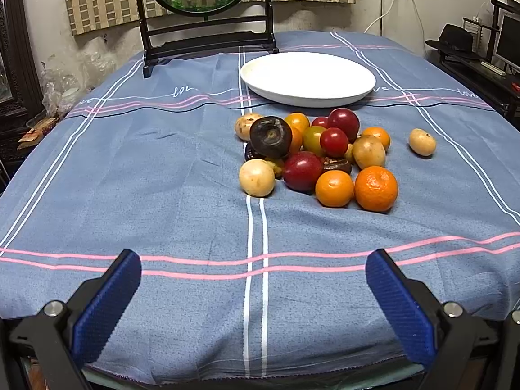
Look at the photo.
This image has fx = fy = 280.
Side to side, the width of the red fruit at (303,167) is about 3.7 centimeters.
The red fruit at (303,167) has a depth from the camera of 27.3 centimeters.
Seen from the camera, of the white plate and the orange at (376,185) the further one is the white plate.
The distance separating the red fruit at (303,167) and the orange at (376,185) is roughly 7.5 centimeters.
